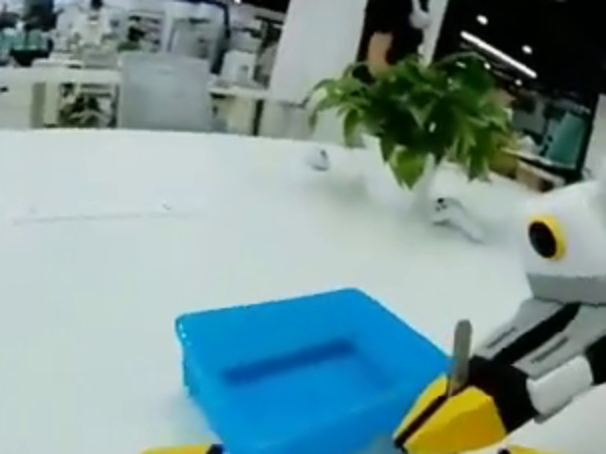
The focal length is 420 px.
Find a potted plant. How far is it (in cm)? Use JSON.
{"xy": [423, 115], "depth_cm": 67.5}
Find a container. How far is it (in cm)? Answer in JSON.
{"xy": [305, 373], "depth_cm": 31.6}
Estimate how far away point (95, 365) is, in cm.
25.3
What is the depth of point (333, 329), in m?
0.352
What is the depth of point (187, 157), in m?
0.829
